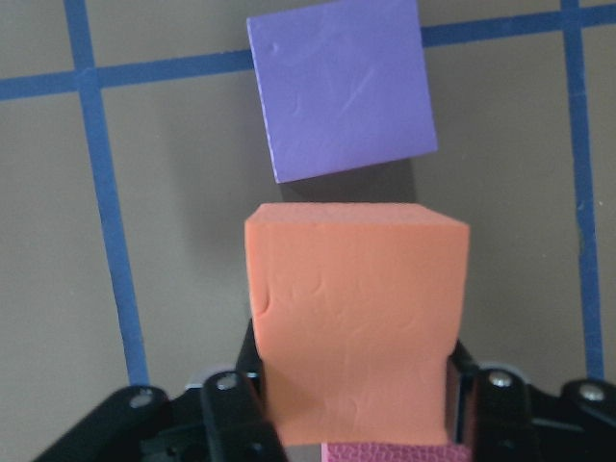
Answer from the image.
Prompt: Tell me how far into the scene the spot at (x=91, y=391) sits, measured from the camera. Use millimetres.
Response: 224 mm.

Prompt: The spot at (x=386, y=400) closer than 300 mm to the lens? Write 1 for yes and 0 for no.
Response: 1

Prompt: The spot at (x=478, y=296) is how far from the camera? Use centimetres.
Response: I'd estimate 22.7 cm.

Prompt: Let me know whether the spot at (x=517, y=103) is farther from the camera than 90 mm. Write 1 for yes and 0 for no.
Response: 1

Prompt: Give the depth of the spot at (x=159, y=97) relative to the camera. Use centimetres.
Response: Depth: 22.1 cm.

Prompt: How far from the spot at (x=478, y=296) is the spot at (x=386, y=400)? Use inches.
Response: About 4.7 in.

